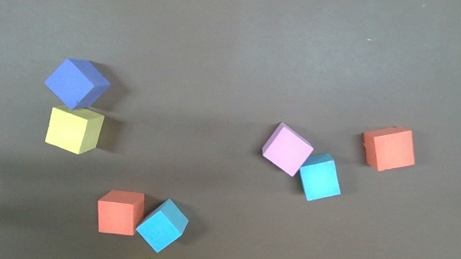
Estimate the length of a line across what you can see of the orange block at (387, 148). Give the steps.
Physical span ≈ 7.6 cm
Edges: (366, 151), (413, 145)
Span in pixels = √((413 − 366)² + (151 − 145)²) = 47 px
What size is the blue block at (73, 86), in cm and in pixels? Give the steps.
Physical span ≈ 7.8 cm
Edges: (61, 99), (94, 66)
Span in pixels = √((94 − 61)² + (99 − 66)²) = 47 px
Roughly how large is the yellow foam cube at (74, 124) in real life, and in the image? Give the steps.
Physical span ≈ 7.1 cm
Edges: (68, 150), (79, 109)
Span in pixels = √((79 − 68)² + (150 − 109)²) = 42 px
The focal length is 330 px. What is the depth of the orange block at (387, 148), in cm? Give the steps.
Distance = focal length × physical span / span in pixels = 330 × 7.6 / 47 = 53.4 cm
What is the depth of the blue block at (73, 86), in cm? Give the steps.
Distance = focal length × physical span / span in pixels = 330 × 7.8 / 47 = 54.8 cm
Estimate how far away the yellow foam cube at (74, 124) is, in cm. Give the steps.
Distance = focal length × physical span / span in pixels = 330 × 7.1 / 42 = 55.8 cm
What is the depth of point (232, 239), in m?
0.64
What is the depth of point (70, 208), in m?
0.63
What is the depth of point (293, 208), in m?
0.63
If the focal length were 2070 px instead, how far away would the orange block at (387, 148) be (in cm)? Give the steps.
Distance = focal length × physical span / span in pixels = 2070 × 7.6 / 47 = 334.7 cm
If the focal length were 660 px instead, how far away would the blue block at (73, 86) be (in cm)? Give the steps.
Distance = focal length × physical span / span in pixels = 660 × 7.8 / 47 = 109.5 cm
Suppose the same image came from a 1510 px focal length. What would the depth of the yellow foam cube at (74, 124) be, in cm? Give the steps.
Distance = focal length × physical span / span in pixels = 1510 × 7.1 / 42 = 255.3 cm
